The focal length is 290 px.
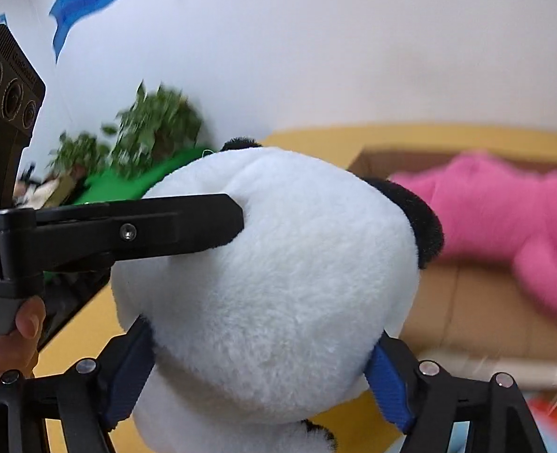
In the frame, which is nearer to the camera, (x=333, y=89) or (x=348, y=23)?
(x=348, y=23)

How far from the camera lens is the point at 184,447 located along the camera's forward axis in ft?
0.308

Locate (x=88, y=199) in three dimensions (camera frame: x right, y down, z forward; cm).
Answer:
(-86.4, -12.2, 110.7)

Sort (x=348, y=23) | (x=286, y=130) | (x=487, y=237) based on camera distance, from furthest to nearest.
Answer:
(x=286, y=130), (x=348, y=23), (x=487, y=237)

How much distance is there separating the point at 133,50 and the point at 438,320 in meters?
1.514

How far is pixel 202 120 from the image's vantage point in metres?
1.162

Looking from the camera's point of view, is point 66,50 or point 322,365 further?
point 66,50

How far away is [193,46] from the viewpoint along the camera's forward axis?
94.8 cm

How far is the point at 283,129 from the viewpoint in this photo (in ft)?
3.352

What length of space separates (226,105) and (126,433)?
1.102m

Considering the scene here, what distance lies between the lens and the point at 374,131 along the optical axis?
0.798m

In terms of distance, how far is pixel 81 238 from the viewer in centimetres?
5.1

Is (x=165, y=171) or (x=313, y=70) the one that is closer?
(x=313, y=70)

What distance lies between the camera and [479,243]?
26.5 centimetres

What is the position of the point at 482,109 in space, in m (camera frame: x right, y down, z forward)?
(0.607, -0.337, 0.640)

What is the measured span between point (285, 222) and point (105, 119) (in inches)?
74.57

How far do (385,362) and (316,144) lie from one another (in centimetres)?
79.9

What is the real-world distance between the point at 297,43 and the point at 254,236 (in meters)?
0.922

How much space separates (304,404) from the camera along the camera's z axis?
83mm

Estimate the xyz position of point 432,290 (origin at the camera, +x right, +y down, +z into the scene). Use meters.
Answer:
(0.179, 0.073, 0.294)

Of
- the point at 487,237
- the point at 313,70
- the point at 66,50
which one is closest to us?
the point at 487,237

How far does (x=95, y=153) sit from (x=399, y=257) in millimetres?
2024

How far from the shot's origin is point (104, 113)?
57.64 inches
